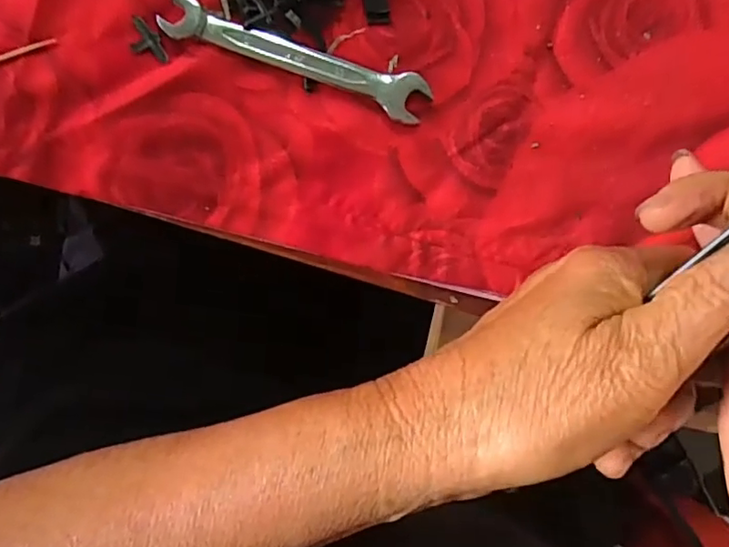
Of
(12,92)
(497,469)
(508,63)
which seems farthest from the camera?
(508,63)

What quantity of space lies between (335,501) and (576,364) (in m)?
0.08

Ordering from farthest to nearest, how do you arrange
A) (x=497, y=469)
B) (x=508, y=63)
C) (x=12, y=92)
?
(x=508, y=63) → (x=12, y=92) → (x=497, y=469)

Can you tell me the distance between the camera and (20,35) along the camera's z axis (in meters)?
0.23

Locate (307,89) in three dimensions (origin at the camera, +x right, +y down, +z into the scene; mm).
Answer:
(-25, -81, 255)

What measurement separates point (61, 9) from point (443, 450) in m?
0.23

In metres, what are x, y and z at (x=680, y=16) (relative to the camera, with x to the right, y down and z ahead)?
(0.154, -0.125, 0.282)

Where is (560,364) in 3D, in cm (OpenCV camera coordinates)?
(5.5, 2.6, 16.2)

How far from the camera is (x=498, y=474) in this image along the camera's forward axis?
16.1 cm

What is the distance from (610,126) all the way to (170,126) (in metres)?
0.20

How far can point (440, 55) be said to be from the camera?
263 mm

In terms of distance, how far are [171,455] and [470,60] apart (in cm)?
20.9

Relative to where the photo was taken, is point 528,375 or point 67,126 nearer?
point 528,375

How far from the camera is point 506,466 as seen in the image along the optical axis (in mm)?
160

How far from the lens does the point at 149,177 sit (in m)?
0.24

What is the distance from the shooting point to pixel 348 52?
255 millimetres

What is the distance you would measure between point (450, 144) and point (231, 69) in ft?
0.34

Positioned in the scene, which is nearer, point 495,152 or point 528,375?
point 528,375

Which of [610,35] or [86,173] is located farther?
[610,35]

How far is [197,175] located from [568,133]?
0.564 feet

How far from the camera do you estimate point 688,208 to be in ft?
0.57

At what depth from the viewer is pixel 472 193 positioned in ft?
0.87

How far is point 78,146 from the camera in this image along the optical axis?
9.29 inches
